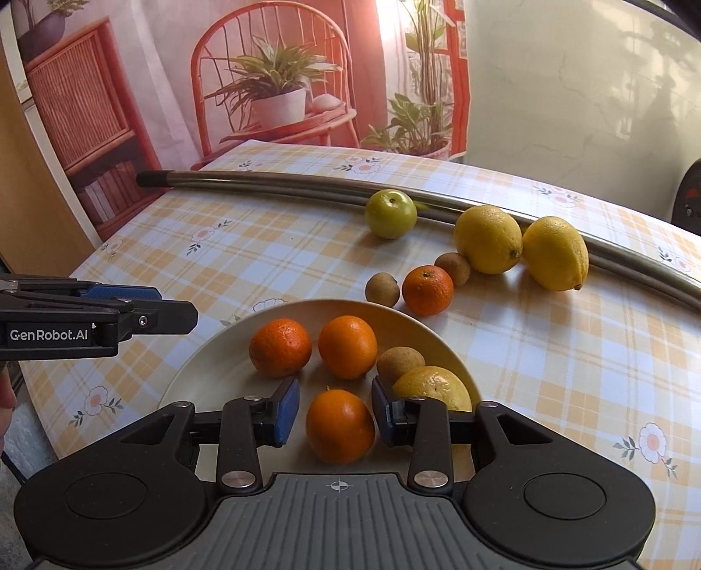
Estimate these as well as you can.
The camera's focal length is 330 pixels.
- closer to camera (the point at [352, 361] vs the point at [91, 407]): point at [352, 361]
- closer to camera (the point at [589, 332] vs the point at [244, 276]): point at [589, 332]
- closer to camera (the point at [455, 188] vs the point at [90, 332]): point at [90, 332]
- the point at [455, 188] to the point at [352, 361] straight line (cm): 28
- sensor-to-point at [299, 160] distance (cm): 48
